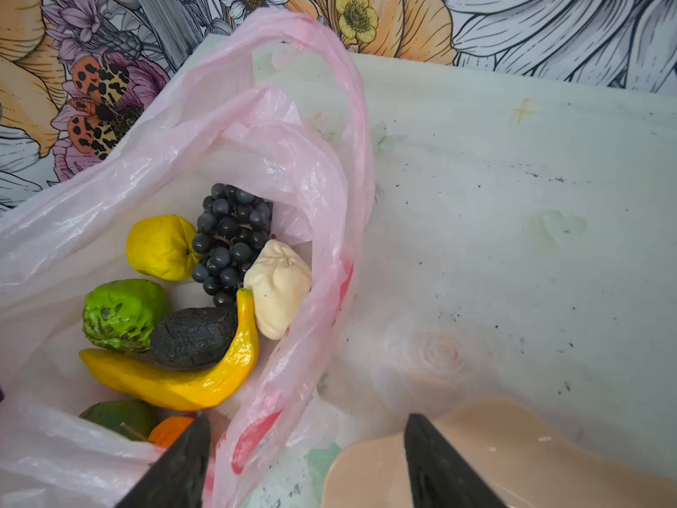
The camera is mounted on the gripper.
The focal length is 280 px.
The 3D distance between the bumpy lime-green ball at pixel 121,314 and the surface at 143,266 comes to 0.06 m.
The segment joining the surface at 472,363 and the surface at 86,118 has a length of 0.63 m.
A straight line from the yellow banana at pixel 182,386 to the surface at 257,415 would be 0.11 m long.
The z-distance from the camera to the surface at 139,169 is 0.18 m.
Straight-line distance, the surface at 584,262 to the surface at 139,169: 0.36 m.
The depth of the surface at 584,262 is 0.27 m.
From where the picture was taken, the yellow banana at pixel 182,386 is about 0.23 m away.
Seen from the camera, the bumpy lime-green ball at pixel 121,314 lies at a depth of 0.23 m.
